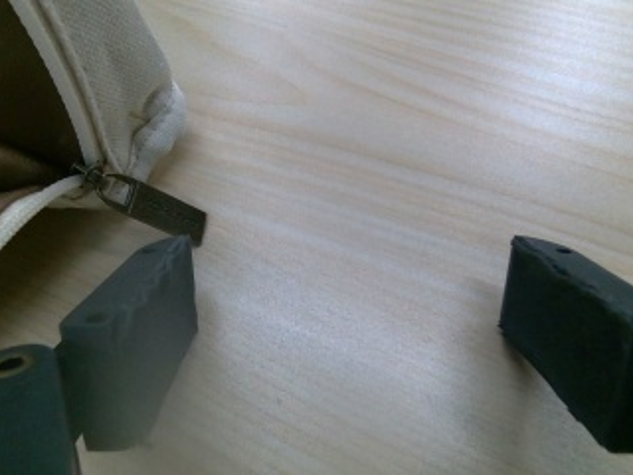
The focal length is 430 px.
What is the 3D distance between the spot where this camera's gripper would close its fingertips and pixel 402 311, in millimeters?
29

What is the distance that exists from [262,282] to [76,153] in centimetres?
6.2

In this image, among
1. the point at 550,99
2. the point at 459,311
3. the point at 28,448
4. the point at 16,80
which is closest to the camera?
the point at 28,448

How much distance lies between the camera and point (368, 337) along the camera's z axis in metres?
0.125

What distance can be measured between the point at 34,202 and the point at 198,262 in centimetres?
5.4

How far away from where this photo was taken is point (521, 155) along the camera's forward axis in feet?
0.501

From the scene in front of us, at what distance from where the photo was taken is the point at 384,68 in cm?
17.4

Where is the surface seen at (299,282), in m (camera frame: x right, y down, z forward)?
(-0.005, 0.014, 0.134)

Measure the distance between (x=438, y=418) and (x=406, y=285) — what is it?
1.50 inches

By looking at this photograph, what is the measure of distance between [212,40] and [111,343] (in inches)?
6.27

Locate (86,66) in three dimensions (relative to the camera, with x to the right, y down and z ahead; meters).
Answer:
(-0.045, -0.034, 0.083)

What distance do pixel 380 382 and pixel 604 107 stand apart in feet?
0.439

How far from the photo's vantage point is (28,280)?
14.2 cm

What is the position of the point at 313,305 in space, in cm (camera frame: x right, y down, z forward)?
(-0.1, 2.1, 13.0)

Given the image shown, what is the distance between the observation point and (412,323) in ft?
0.416

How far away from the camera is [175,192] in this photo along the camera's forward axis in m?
0.152

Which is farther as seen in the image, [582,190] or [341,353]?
[582,190]

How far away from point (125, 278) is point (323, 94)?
118 mm

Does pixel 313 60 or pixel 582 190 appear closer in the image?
pixel 582 190

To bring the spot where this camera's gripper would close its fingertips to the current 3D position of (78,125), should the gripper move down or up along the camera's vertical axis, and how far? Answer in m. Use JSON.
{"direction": "up", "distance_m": 0.029}

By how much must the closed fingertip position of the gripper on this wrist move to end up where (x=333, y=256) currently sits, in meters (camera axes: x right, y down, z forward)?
(-0.002, 0.000, 0.025)

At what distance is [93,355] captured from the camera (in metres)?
0.063

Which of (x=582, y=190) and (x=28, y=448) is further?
(x=582, y=190)

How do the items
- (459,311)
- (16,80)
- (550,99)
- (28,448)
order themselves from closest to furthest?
1. (28,448)
2. (16,80)
3. (459,311)
4. (550,99)

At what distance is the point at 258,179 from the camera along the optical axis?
152 millimetres

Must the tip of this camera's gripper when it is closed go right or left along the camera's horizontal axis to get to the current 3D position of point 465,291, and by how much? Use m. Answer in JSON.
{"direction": "right", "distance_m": 0.038}

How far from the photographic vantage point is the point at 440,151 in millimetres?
155
